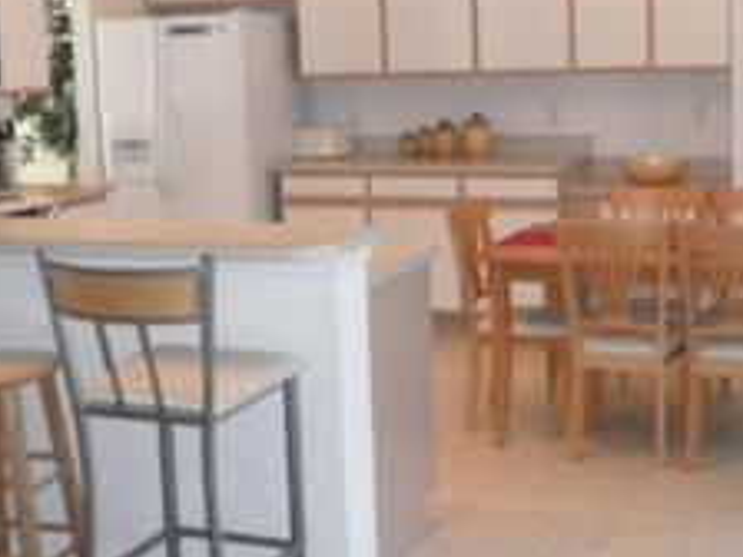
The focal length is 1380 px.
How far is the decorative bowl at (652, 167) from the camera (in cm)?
643.8
